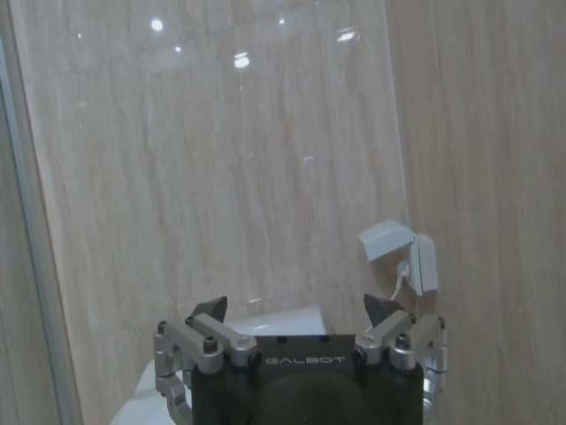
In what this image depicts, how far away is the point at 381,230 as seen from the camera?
0.669 metres

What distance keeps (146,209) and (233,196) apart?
10.19 inches

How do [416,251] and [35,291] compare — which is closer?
[416,251]

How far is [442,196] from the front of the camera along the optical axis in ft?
1.800

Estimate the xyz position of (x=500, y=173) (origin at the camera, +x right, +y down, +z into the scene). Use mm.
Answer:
(289, -42, 376)

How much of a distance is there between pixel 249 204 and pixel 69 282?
1.873 feet

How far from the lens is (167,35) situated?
79.9cm

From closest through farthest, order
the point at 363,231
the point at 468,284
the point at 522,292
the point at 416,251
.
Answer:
the point at 522,292 < the point at 468,284 < the point at 416,251 < the point at 363,231

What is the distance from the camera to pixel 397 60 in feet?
2.329

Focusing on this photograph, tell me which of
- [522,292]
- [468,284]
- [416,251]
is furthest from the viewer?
[416,251]

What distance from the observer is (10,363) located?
0.748 meters

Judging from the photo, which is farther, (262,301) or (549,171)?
(262,301)

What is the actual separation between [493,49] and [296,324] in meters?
0.518

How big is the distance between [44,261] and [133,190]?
1.059ft

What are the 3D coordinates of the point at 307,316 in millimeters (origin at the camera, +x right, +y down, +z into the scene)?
(53, 183, 678)

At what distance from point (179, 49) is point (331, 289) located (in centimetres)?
66.4

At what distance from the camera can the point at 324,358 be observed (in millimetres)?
122

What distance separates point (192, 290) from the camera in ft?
2.646

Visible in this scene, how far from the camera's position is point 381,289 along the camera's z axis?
757 millimetres

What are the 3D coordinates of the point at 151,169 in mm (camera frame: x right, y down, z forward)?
(-388, -98, 817)

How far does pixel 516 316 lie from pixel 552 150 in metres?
0.176

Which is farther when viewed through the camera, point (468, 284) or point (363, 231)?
point (363, 231)

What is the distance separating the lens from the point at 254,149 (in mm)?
801
